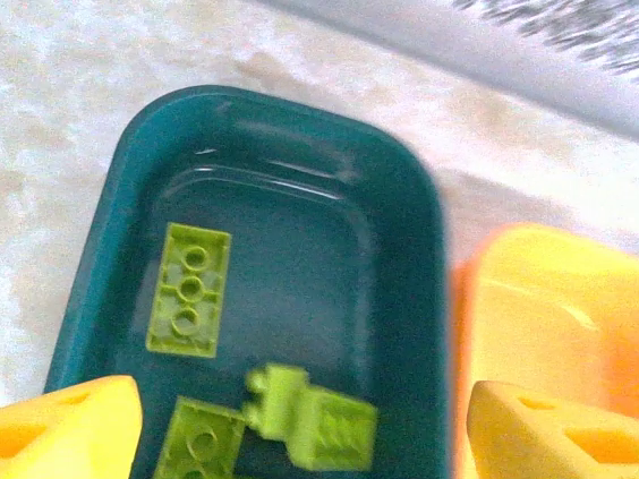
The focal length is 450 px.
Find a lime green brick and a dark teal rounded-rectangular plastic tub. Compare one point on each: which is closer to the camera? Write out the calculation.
Lime green brick: at (184, 328), depth ≈ 21.7 cm
Dark teal rounded-rectangular plastic tub: at (326, 206), depth ≈ 28.3 cm
Comparison: 21.7 < 28.3
Closer: lime green brick
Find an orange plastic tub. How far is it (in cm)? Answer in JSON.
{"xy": [563, 315], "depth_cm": 31.0}
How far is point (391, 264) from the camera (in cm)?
26.2
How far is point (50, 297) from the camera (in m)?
0.226
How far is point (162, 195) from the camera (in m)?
0.250
